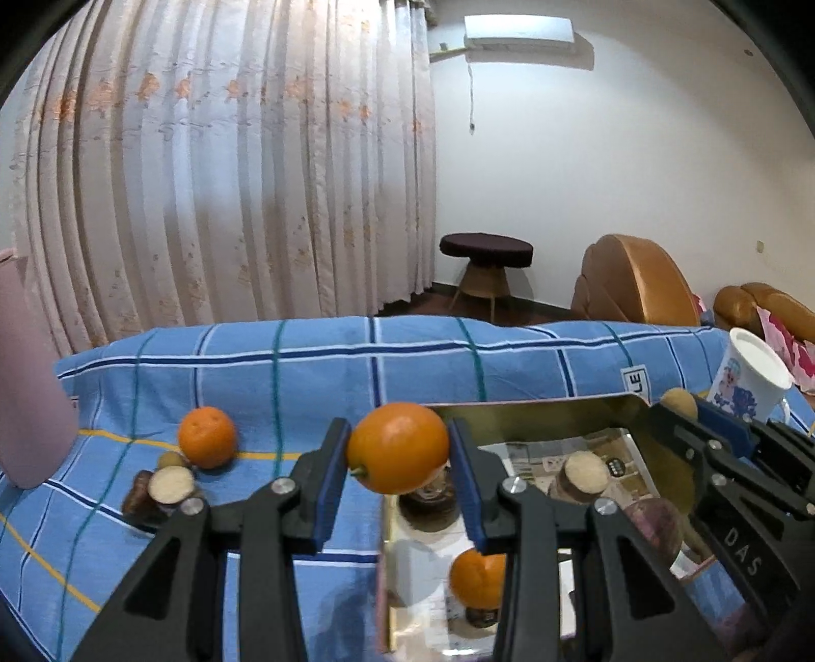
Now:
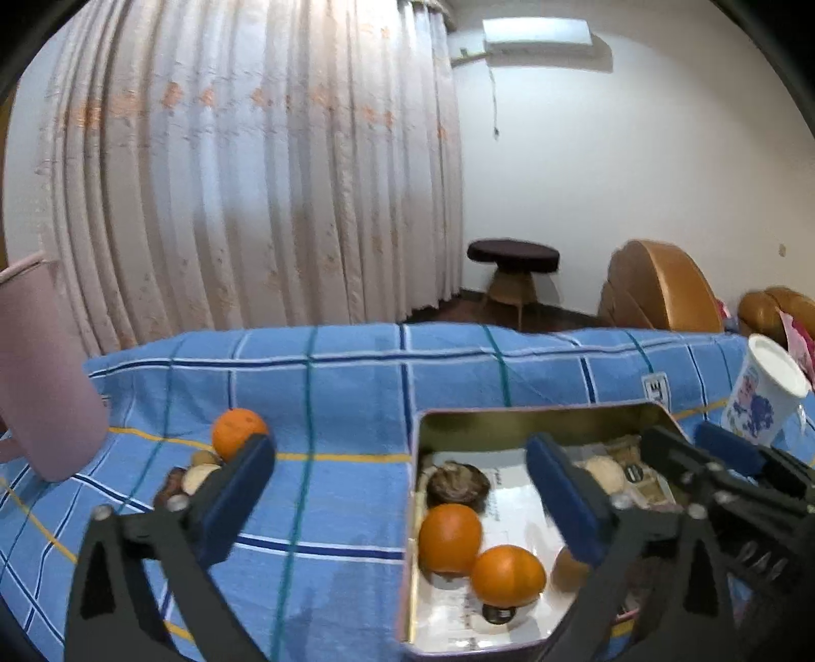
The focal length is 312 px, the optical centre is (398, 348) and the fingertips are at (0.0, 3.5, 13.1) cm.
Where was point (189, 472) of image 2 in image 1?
[156, 474]
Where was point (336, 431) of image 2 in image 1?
[305, 428]
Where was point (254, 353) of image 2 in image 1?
[221, 349]
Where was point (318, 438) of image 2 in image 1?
[286, 436]
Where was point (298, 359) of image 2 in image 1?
[265, 354]
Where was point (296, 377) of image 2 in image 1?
[263, 373]
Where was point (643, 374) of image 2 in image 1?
[622, 366]
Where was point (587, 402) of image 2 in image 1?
[565, 395]
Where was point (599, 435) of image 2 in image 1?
[579, 428]
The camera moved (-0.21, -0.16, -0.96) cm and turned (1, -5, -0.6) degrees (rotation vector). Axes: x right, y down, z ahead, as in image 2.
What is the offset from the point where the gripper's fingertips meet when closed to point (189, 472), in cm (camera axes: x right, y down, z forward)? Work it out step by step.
Match in image 1: (156, 474)
Lens distortion: too large to triangulate
Depth ≈ 16.8 cm
Right of the camera ≈ -14.5 cm
Down from the camera ≈ 8.6 cm
Offset = (right, down, depth) - fingertips = (-14.5, 8.6, 16.8) - (0.0, 3.5, 13.1) = (-14.5, 5.1, 3.7) cm
Between the fingers? no
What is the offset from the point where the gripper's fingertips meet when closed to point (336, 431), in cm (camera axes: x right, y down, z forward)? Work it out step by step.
Match in image 1: (305, 428)
Lens distortion: small
With the camera's turn undone = (305, 428) rotated by (-1, 5, 0.6) degrees = (333, 431)
Shift in x = 333 - 336 = -3 px, too small to triangulate
Depth ≈ 23.4 cm
Right of the camera ≈ -4.8 cm
Down from the camera ≈ 6.5 cm
Offset = (right, down, depth) - fingertips = (-4.8, 6.5, 23.4) - (0.0, 3.5, 13.1) = (-4.8, 3.0, 10.3) cm
Between the fingers? no
